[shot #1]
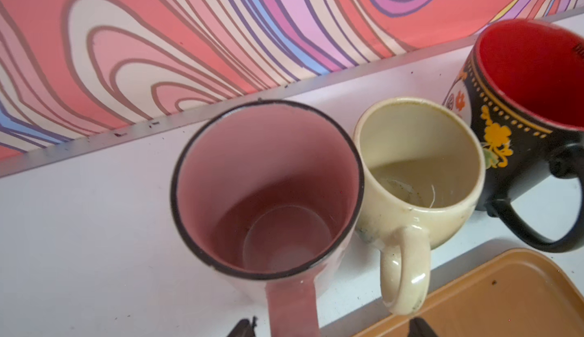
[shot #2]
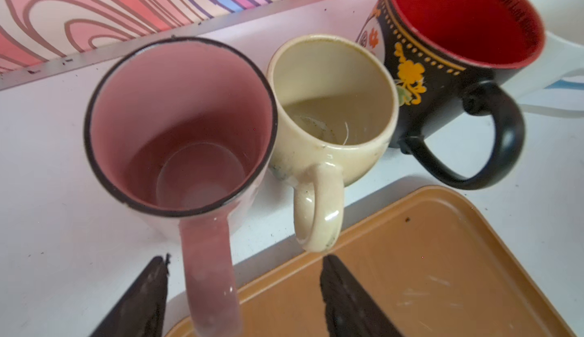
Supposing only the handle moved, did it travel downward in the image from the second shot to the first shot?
yes

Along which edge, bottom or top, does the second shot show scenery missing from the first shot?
bottom

